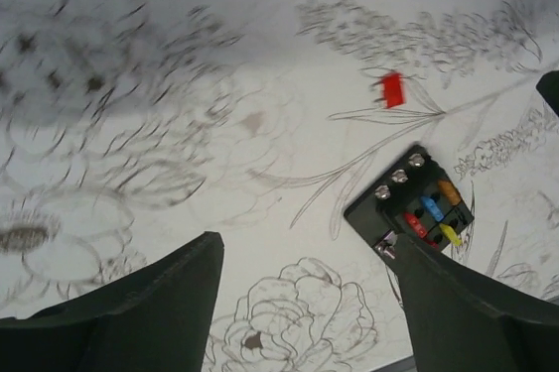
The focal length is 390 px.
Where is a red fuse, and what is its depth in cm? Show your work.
Location: (392, 82)
Edge pixels: (389, 73), (395, 105)
Apparent size = √((395 - 389)² + (105 - 73)²) = 33 px
Physical size ≈ 2.0 cm
Depth = focal length · physical size / apparent size = 390 · 2.0 / 33 = 23.6 cm
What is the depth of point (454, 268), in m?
0.10
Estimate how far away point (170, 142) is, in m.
0.20
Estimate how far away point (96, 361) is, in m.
0.06
